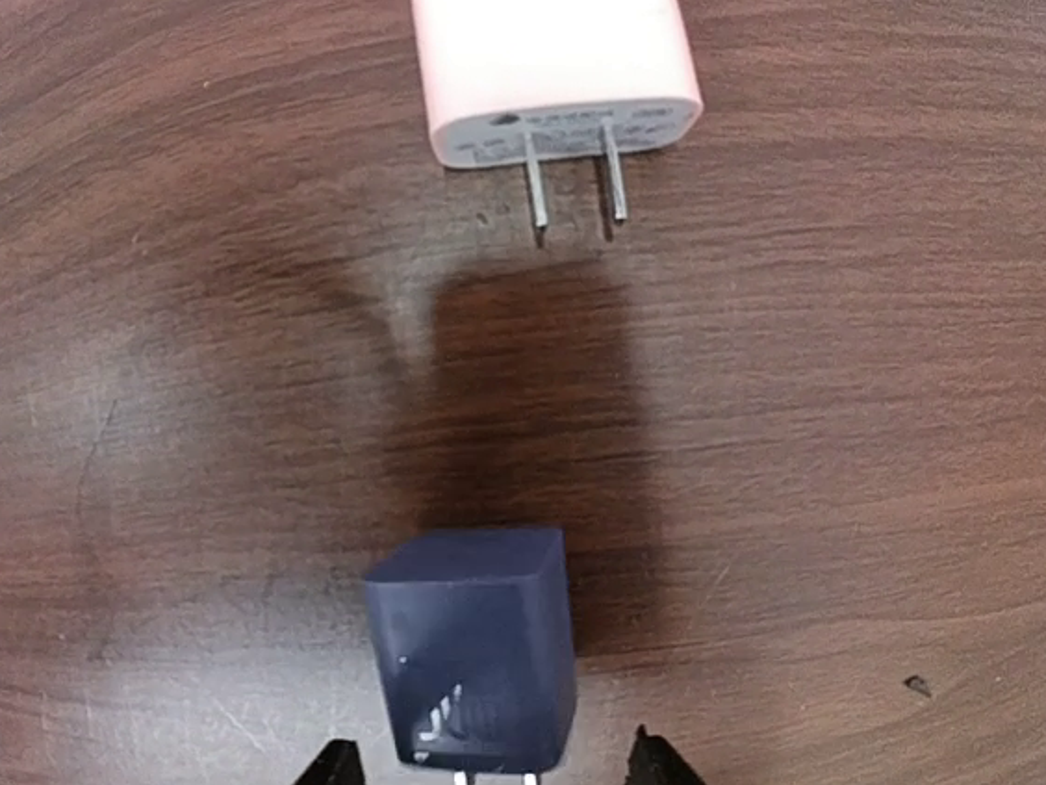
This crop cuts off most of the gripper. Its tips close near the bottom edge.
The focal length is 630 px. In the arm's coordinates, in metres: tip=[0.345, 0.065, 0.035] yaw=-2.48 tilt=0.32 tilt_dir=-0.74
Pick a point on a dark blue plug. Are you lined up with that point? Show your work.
Dark blue plug: at (473, 644)
Where the gripper would land: (495, 772)
Offset right in the picture ≈ -0.003 m
Offset up in the picture ≈ 0.026 m
Picture right, in the arm's axes = (cos(yaw), sin(yaw)) = (cos(-2.48), sin(-2.48)) = (-0.789, -0.614)
Picture up, in the arm's axes = (-sin(yaw), cos(yaw)) = (0.614, -0.789)
Move = offset right × picture right + offset up × picture up = -0.003 × (-0.789, -0.614) + 0.026 × (0.614, -0.789) = (0.018, -0.019) m
Target = tip + move = (0.345, 0.065) + (0.018, -0.019) = (0.363, 0.046) m
Distance to move = √(0.018² + (-0.019)²) = 0.026 m
Lined up (within 0.02 m)? 0.026 ≥ 0.02, so no
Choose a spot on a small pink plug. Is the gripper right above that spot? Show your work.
Small pink plug: at (555, 71)
Where the gripper would land: (495, 772)
Offset right in the picture ≈ 0.010 m
Offset up in the picture ≈ 0.106 m
Picture right, in the arm's axes = (cos(yaw), sin(yaw)) = (cos(-2.48), sin(-2.48)) = (-0.789, -0.614)
Picture up, in the arm's axes = (-sin(yaw), cos(yaw)) = (0.614, -0.789)
Move = offset right × picture right + offset up × picture up = 0.010 × (-0.789, -0.614) + 0.106 × (0.614, -0.789) = (0.057, -0.090) m
Target = tip + move = (0.345, 0.065) + (0.057, -0.090) = (0.402, -0.025) m
Distance to move = √(0.057² + (-0.090)²) = 0.107 m
Lined up (within 0.02 m)? 0.107 ≥ 0.02, so no
